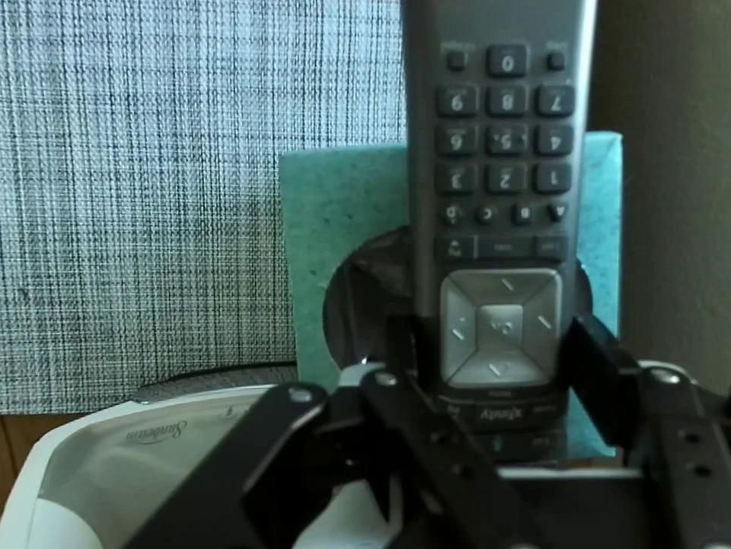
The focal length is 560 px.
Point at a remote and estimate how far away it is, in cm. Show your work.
Position in the image: (496, 54)
Opposite edges: (413, 231), (577, 231)
Apparent size = 577 - 413 = 164 px
Real size ~ 4.3 cm
Distance from the camera = focal length * real size / apparent size = 560 * 4.3 / 164 = 14.7 cm
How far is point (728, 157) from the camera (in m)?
0.304
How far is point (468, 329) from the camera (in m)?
0.151
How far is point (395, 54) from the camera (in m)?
0.295
